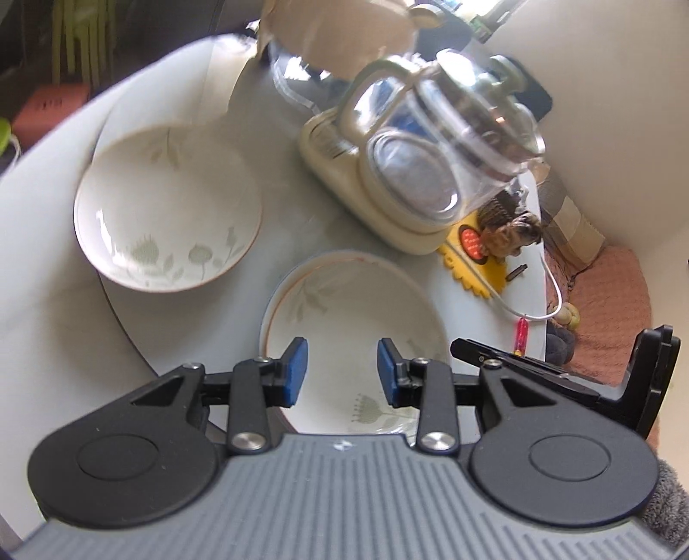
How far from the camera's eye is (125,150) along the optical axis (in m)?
0.258

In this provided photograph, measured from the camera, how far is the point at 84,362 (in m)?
0.213

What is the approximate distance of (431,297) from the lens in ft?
1.325

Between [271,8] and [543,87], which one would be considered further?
[543,87]

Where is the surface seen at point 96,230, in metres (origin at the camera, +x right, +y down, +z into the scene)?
(-0.218, -0.038, 0.223)

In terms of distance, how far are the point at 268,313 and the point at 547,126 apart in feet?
5.489

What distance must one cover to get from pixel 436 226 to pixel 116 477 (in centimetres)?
37.9

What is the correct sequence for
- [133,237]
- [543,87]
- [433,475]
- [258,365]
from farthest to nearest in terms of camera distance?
[543,87] > [133,237] > [258,365] > [433,475]

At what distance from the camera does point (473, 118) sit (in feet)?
0.818

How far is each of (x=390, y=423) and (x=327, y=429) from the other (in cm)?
6.6

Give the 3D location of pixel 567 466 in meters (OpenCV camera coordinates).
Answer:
(0.045, 0.039, 0.044)

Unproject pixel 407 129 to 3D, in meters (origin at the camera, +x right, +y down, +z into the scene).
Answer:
(0.068, -0.152, 0.316)

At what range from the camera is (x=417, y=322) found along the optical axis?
34.6cm

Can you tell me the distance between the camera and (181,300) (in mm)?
266

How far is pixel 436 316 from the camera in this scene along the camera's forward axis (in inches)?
13.53

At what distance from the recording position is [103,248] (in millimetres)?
224

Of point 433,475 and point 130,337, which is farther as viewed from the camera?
point 130,337

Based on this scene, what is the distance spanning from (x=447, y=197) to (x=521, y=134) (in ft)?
0.390

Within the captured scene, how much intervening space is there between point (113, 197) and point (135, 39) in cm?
170.5

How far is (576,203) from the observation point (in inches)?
57.20

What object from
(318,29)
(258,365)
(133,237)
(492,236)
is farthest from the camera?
(492,236)

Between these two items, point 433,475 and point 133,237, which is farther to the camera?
point 133,237

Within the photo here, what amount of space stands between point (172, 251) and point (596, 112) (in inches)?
70.76
